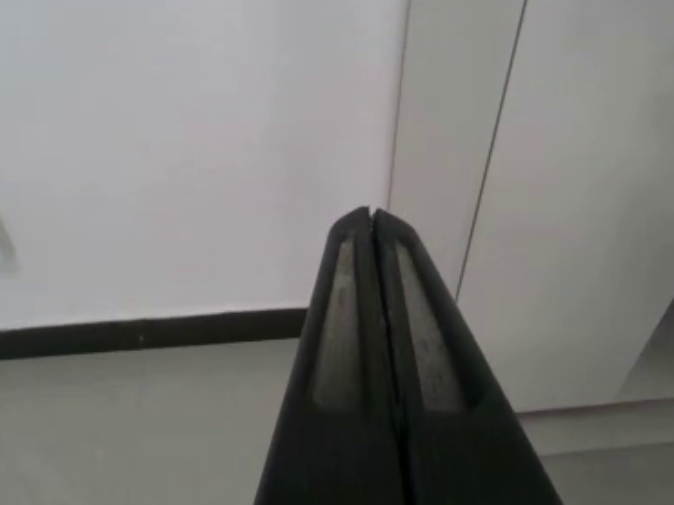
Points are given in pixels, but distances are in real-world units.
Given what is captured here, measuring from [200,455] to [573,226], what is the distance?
1.735 feet

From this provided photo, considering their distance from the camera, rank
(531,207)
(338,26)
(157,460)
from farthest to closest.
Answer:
(157,460), (338,26), (531,207)

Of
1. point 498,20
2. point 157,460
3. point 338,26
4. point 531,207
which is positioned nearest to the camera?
point 498,20

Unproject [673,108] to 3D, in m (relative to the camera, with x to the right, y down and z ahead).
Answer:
(0.232, -0.100, 0.411)

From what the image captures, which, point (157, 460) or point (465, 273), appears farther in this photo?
point (157, 460)

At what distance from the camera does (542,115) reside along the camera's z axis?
395 millimetres

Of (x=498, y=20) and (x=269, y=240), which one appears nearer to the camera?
(x=498, y=20)

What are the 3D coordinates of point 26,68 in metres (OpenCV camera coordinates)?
(-0.302, -0.179, 0.561)

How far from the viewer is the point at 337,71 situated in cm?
60.8

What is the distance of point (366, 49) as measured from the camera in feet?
1.962

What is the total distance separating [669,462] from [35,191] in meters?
0.859

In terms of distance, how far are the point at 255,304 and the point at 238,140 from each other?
259 mm

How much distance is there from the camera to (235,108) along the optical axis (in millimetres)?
620

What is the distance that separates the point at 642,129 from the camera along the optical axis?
419 millimetres

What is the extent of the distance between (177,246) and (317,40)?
1.001 ft

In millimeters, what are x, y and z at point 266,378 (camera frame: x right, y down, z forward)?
(-99, 174, 814)

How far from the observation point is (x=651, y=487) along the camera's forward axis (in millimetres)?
755

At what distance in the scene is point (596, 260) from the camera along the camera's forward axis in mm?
508

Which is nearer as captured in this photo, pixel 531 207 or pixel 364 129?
pixel 531 207

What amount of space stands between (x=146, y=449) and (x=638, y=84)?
669mm

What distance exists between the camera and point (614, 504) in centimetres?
73.7

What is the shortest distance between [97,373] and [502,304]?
56.4 cm

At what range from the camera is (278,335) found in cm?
84.8
